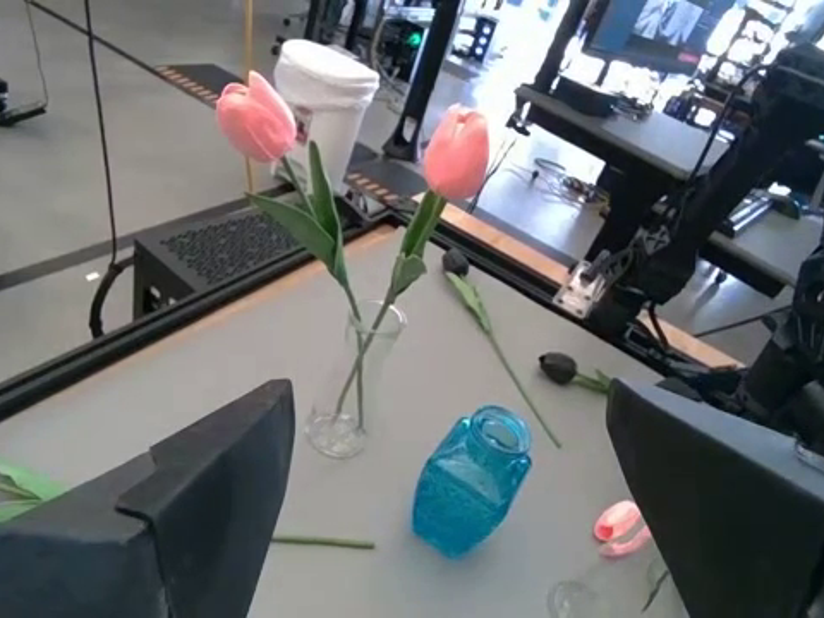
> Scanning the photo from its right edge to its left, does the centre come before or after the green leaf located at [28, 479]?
before
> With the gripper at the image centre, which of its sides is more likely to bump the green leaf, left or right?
left
